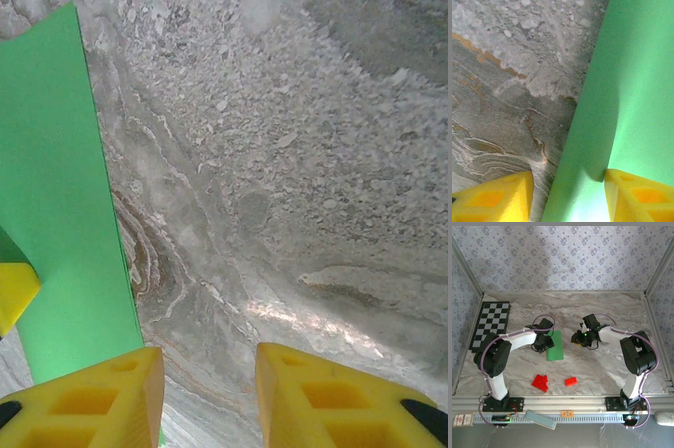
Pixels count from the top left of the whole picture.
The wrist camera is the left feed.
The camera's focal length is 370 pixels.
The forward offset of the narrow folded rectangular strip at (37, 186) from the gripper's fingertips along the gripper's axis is 10 centimetres.
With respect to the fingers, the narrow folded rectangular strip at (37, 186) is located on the left.
